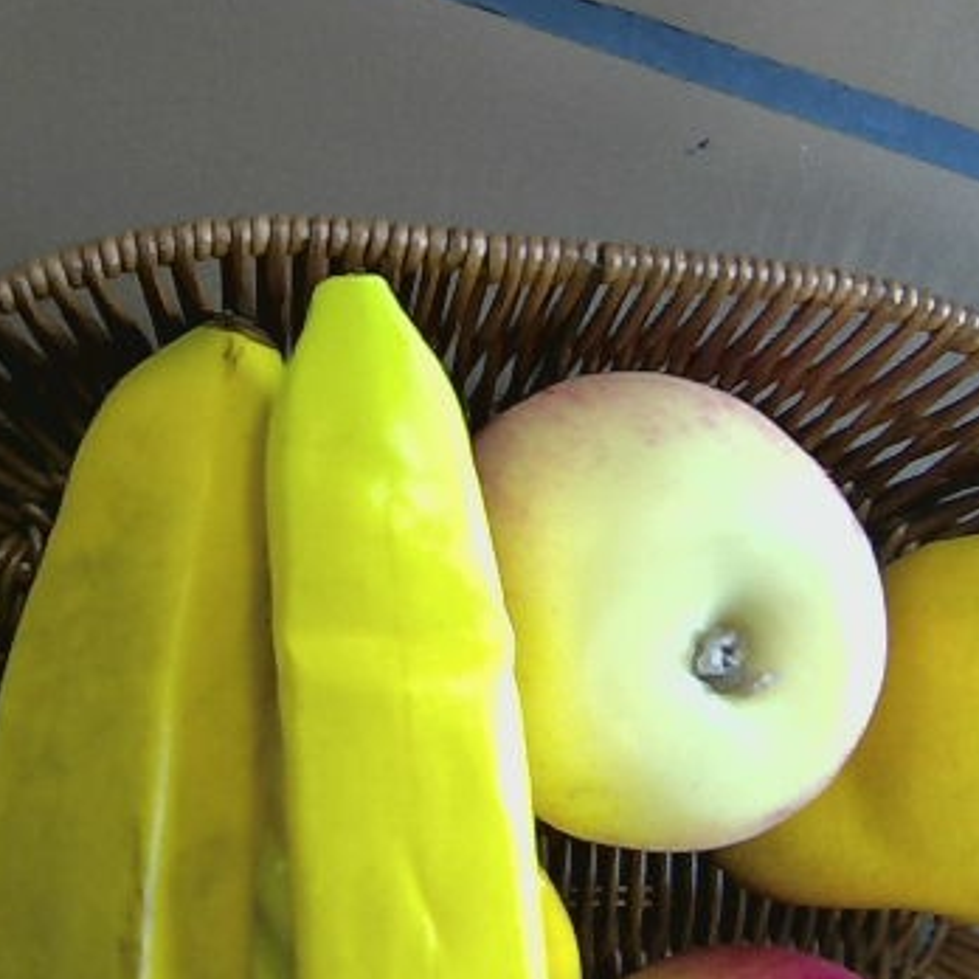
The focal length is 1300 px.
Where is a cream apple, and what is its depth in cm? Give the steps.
Pixel: (690, 569)
Endpoints: (653, 372), (733, 843)
Size in the image = √((733 - 653)² + (843 - 372)²) = 478 px
Real size ≈ 7.7 cm
Distance = focal length · real size / size in the image = 1300 · 7.7 / 478 = 20.9 cm
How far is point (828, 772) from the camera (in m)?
0.207
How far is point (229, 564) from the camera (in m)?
0.189
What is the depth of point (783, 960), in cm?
24.5
